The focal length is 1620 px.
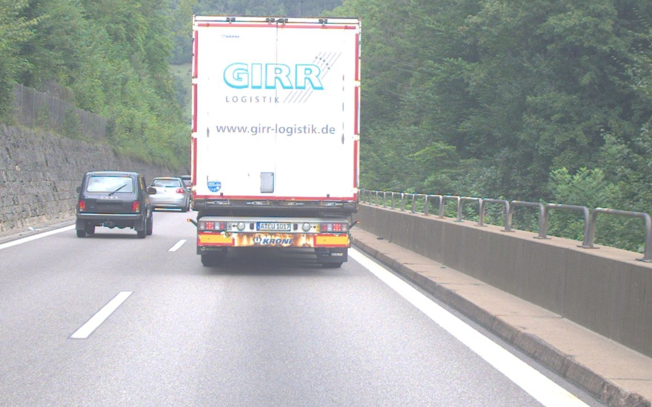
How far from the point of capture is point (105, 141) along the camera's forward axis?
68061 millimetres

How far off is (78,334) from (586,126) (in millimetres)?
32991

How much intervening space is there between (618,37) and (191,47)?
2439 cm

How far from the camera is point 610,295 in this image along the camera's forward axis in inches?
579

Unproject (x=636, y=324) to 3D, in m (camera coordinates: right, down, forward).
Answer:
(2.59, 1.00, 13.54)

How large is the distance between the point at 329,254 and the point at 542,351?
12.0m

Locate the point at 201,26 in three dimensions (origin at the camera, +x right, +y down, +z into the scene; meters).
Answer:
(-1.80, -2.55, 23.46)

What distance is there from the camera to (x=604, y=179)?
42.9 m

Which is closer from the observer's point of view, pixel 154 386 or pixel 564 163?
pixel 154 386

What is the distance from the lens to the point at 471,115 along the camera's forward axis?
73.7 metres

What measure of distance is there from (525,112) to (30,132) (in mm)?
16800

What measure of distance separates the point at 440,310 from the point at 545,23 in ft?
113

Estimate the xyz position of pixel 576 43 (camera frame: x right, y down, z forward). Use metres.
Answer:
(7.41, -4.71, 47.99)

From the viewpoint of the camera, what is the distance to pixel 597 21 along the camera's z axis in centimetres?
4537

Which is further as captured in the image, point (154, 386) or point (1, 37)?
point (1, 37)

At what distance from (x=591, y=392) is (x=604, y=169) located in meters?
34.8

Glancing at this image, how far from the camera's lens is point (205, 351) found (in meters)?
13.9

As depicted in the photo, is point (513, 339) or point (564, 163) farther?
point (564, 163)

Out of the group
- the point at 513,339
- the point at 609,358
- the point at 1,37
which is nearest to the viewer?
the point at 609,358

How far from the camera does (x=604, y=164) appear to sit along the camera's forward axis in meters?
45.8

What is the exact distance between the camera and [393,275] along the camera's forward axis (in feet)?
81.9

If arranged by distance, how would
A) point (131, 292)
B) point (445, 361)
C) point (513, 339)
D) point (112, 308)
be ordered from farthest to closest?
point (131, 292)
point (112, 308)
point (513, 339)
point (445, 361)

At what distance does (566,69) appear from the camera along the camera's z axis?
160 feet
